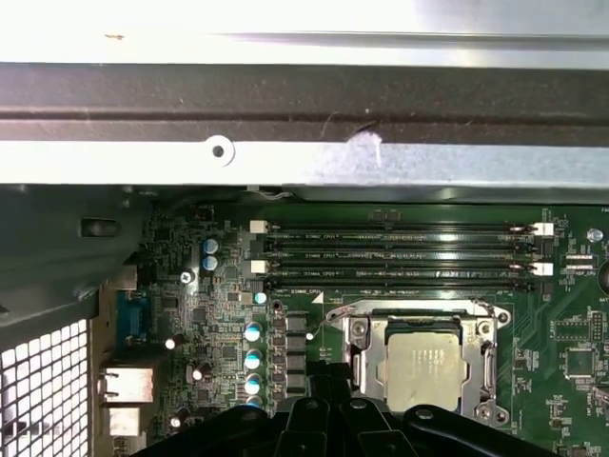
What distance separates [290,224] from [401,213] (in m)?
0.061

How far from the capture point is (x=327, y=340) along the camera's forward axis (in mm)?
208

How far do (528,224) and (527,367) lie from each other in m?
0.081

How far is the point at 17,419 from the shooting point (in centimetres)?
13.0

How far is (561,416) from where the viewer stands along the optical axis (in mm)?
211

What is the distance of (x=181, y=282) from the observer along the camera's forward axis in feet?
0.681

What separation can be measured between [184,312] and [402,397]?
128 mm

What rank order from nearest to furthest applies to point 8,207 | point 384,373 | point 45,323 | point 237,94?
point 237,94, point 8,207, point 45,323, point 384,373

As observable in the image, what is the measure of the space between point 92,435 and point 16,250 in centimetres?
12.2

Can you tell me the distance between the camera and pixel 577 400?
0.211 metres

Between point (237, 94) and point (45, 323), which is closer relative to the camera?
point (237, 94)

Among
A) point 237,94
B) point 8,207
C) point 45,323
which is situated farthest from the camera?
point 45,323

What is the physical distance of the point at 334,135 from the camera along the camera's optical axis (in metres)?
0.059

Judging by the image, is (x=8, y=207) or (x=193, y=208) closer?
(x=8, y=207)

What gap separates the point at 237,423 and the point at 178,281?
0.400 feet

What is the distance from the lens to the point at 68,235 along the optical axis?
0.367ft

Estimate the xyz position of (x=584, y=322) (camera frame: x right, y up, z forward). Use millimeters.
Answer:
(159, -50, 210)

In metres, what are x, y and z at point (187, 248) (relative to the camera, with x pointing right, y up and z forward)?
(-0.064, -0.008, 0.207)

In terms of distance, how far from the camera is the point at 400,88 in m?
0.058

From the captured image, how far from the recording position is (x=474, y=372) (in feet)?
0.663

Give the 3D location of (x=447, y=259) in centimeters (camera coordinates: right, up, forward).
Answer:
(7.9, -1.5, 20.7)

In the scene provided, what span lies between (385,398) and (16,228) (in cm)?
18.3

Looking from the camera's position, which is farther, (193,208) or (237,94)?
(193,208)
